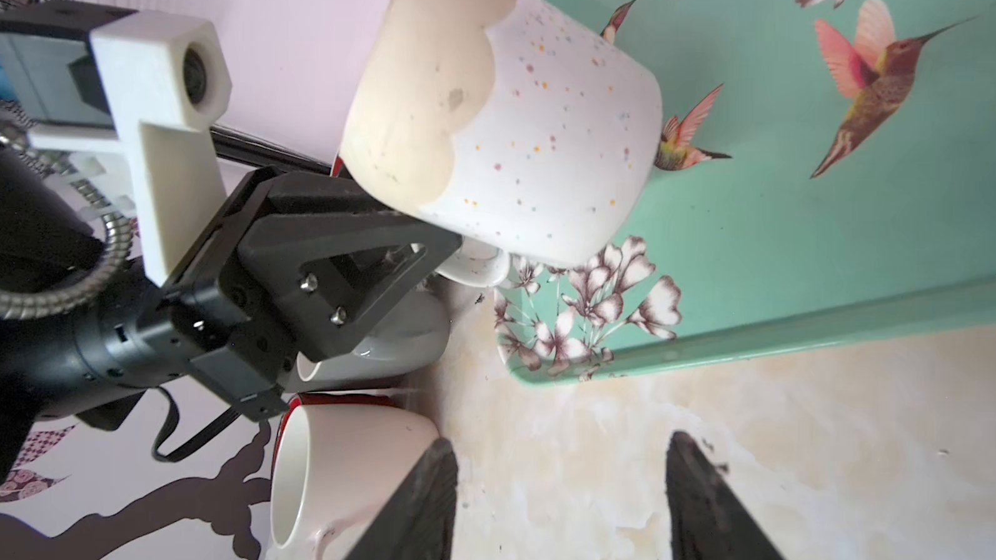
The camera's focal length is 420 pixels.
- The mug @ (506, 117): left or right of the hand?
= left
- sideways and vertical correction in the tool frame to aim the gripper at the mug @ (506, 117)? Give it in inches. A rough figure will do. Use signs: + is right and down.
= -1, -2
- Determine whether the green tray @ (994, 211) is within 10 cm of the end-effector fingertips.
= no
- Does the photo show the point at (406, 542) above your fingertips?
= no
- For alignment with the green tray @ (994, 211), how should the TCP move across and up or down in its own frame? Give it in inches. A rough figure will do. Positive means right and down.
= 6, -1
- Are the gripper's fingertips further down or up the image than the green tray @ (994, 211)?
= down
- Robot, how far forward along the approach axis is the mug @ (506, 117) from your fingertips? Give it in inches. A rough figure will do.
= 2
